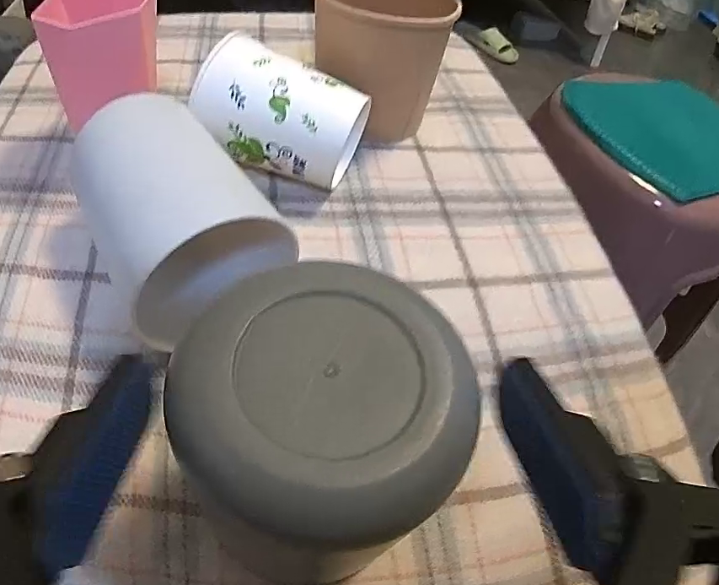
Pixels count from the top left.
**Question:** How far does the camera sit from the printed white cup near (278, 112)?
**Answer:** 23.5 cm

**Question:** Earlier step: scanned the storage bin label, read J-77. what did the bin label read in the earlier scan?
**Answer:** J-77

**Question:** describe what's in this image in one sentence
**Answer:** A gripper's two jaws are on either side of an upside-down grey cup on a plaid-covered table, with white, printed, pink and tan cups behind it and a stool off to the right.

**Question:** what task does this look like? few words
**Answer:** picking up or sorting cups

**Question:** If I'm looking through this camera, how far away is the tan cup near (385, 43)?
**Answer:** 25.2 cm

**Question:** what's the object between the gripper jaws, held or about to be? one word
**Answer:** cup

